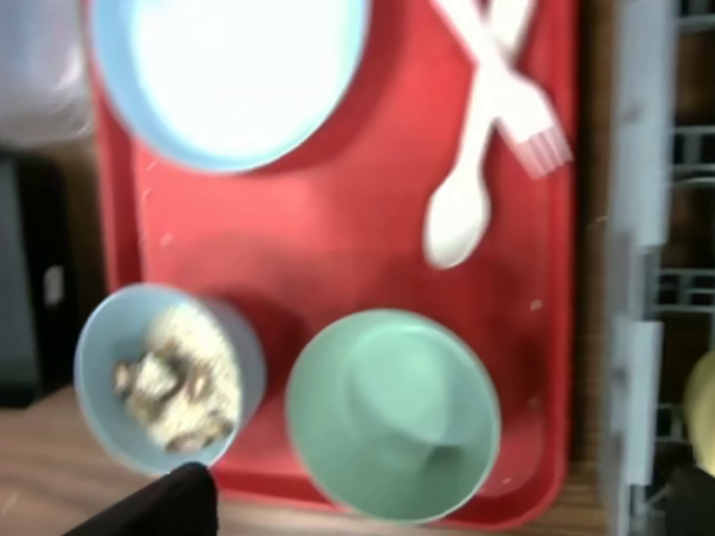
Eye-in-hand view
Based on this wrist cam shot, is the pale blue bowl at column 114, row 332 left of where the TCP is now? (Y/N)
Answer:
Y.
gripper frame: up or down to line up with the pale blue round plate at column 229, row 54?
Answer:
Up.
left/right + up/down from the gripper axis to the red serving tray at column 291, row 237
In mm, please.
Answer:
Left 95 mm, down 46 mm.
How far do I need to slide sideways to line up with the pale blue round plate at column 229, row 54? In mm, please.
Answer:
Left 132 mm.
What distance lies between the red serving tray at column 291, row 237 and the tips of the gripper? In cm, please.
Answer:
28.0 cm.
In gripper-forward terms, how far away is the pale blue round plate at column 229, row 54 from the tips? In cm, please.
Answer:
29.9 cm.
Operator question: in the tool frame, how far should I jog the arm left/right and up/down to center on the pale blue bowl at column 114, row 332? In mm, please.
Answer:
Left 208 mm, down 100 mm.
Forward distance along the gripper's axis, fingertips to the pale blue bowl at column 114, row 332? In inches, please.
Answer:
9.2 in.
